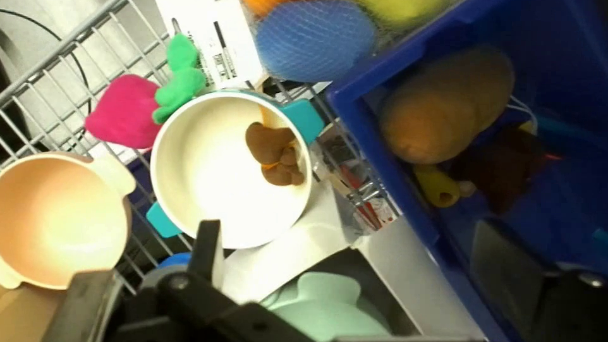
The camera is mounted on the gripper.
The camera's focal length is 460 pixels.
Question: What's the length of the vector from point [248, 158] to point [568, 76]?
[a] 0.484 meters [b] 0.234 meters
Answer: b

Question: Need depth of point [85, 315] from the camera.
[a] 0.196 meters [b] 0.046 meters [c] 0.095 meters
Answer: c

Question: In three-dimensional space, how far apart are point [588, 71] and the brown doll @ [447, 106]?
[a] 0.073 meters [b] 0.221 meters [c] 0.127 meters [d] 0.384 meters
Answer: a

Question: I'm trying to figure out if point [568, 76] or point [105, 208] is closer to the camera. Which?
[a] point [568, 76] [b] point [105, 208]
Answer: a

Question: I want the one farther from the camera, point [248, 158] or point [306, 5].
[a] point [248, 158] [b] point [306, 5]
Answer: a

